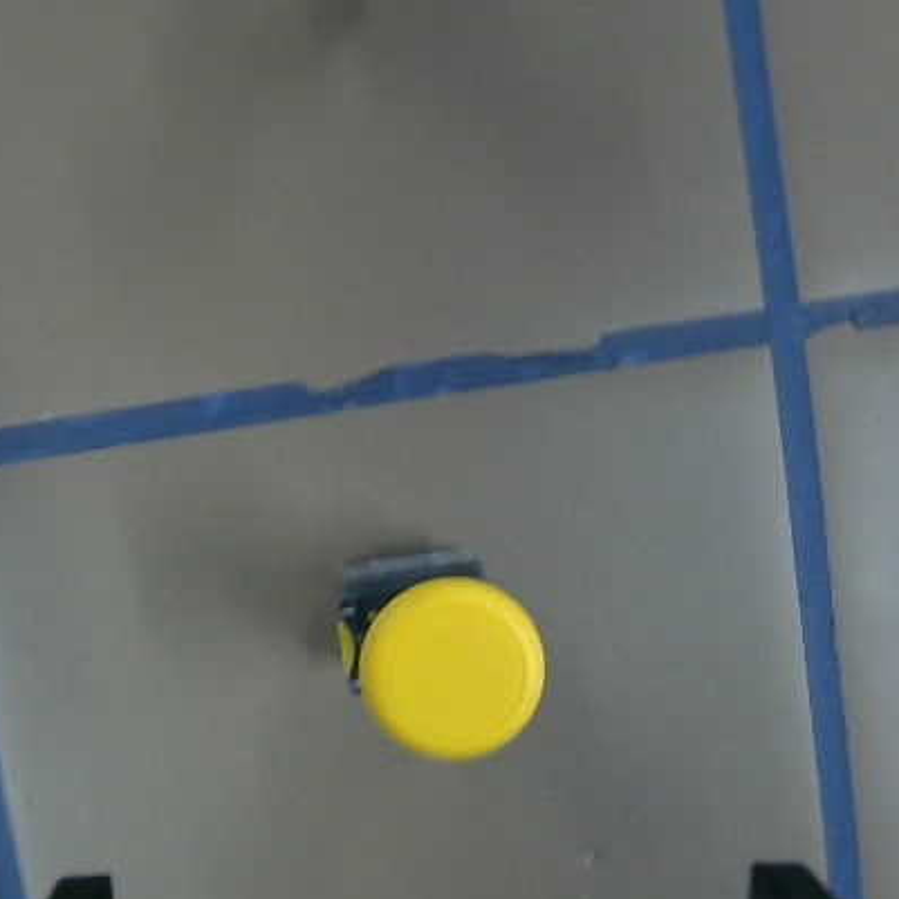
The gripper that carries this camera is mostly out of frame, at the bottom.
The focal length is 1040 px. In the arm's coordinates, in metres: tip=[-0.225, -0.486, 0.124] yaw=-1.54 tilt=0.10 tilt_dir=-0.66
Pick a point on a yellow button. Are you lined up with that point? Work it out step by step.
Yellow button: pixel (449, 673)
Spot straight below the gripper: (363, 710)
Offset right in the image ~ 0.013 m
Offset up in the image ~ 0.024 m
Image right, in the arm's axes = (cos(yaw), sin(yaw)) = (cos(-1.54), sin(-1.54)) = (0.031, -1.000)
Image up, in the arm's axes = (-sin(yaw), cos(yaw)) = (1.000, 0.031)
Move = offset right * image right + offset up * image up = 0.013 * (0.031, -1.000) + 0.024 * (1.000, 0.031) = (0.024, -0.012) m
New position = tip + move = (-0.225, -0.486) + (0.024, -0.012) = (-0.201, -0.498) m
Distance to move = sqrt(0.024**2 + (-0.012)**2) = 0.027 m
Lined up (within 0.02 m)? 0.027 >= 0.02, so no
